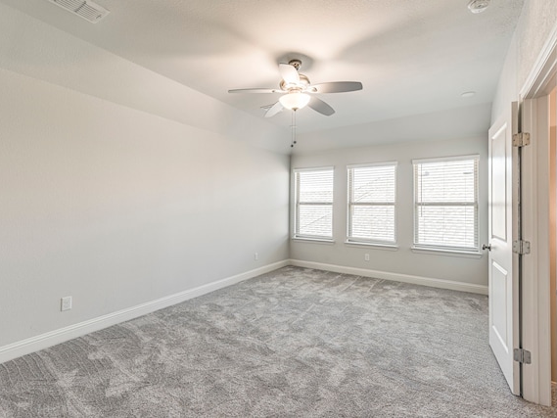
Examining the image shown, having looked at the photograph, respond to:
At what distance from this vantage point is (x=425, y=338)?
2.93m

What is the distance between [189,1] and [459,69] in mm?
2687

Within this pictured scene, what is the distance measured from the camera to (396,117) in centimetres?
445

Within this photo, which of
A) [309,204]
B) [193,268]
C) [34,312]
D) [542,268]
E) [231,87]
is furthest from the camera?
[309,204]

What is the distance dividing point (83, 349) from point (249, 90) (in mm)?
2835

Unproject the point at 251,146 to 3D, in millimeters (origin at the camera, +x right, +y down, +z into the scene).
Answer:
(-504, -1146, 5199)

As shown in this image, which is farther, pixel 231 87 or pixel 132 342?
pixel 231 87

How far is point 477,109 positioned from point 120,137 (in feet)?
15.3

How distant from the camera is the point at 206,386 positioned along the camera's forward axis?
2.11 metres

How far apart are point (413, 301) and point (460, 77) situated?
9.46 feet

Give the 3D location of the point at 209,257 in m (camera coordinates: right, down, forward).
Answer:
(-1.07, 0.76, 4.41)

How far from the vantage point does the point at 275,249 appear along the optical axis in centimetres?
592

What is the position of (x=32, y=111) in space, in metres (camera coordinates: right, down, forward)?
(-2.22, -0.89, 2.56)

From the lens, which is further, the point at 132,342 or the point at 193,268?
the point at 193,268

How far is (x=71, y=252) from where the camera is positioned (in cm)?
285

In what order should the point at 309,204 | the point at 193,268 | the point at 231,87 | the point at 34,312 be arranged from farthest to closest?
the point at 309,204, the point at 193,268, the point at 231,87, the point at 34,312

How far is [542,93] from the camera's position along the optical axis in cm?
186

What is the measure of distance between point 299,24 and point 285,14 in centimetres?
17

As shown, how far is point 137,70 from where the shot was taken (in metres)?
2.94

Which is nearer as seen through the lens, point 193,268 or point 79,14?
point 79,14

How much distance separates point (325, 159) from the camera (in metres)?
5.91

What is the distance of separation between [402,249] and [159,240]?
403 centimetres

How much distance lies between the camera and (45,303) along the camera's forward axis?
266 centimetres
